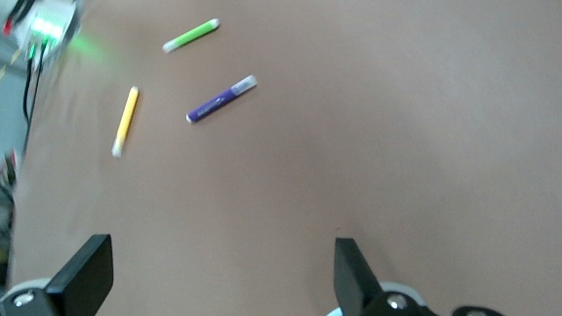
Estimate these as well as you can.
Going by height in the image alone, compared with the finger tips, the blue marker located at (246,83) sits higher.
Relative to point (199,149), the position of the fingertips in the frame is lower.
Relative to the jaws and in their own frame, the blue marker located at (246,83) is 0 in to the right, 2 in up and 15 in forward.
